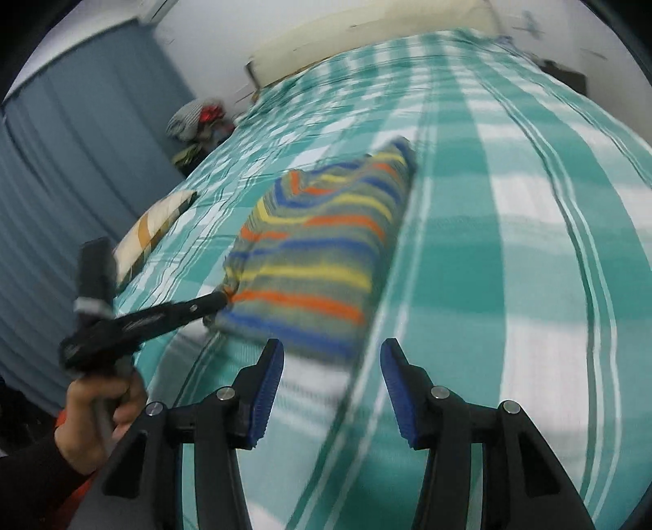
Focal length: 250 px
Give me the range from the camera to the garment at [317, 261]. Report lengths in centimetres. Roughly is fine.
20cm.
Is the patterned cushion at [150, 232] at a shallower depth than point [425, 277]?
No.
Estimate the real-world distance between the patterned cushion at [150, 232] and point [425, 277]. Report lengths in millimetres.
715mm.
